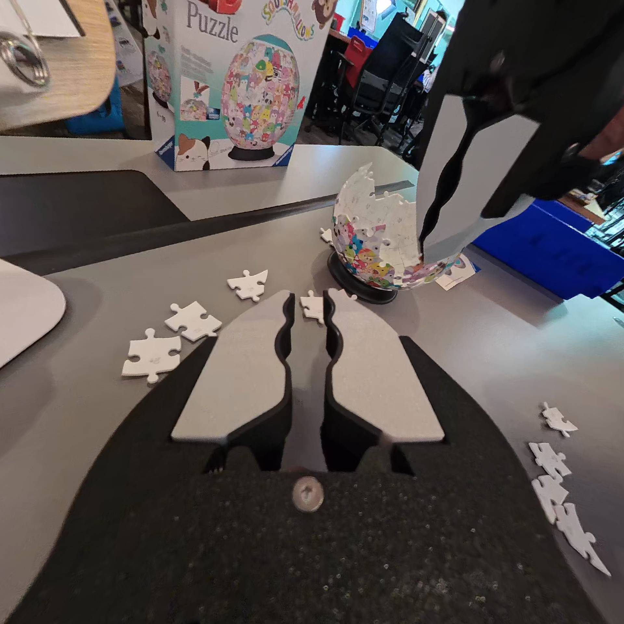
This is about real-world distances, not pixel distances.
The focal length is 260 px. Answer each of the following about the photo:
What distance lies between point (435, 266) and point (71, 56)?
0.251 m

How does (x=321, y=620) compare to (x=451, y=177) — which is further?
(x=451, y=177)

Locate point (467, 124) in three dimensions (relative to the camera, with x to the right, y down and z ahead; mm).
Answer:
(79, -96, 133)

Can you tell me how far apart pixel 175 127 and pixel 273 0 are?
153mm

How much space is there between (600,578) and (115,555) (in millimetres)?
308

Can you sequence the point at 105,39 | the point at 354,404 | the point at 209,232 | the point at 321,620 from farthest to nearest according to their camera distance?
1. the point at 209,232
2. the point at 105,39
3. the point at 354,404
4. the point at 321,620

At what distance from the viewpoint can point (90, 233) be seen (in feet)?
0.683

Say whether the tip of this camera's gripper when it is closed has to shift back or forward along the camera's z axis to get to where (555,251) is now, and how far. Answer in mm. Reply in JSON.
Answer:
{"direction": "forward", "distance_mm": 313}

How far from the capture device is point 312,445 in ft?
0.553

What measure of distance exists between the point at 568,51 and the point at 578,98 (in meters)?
0.016

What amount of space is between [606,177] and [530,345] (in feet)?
8.417

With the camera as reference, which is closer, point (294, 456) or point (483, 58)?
point (483, 58)

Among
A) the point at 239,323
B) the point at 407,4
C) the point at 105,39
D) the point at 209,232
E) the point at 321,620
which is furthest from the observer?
the point at 407,4

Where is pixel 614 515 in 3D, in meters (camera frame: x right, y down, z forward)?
(0.256, 0.172, 0.221)

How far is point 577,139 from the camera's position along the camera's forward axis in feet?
0.321

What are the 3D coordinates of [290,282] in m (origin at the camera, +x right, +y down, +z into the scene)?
(-0.022, -0.029, 0.257)

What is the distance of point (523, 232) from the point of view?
0.461m

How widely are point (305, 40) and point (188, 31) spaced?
0.144m

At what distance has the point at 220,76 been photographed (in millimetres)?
266

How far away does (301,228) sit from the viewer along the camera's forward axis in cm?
32.5

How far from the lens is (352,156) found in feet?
1.938

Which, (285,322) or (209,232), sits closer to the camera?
(285,322)

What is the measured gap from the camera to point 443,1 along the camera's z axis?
4744mm

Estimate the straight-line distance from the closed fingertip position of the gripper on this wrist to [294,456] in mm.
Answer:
100

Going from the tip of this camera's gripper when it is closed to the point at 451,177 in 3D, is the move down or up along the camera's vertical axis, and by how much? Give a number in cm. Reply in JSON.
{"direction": "up", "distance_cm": 7.0}

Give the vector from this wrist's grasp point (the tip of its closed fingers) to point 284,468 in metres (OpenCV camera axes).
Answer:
(-0.015, 0.102, 0.011)

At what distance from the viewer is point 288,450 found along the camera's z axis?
0.161 m
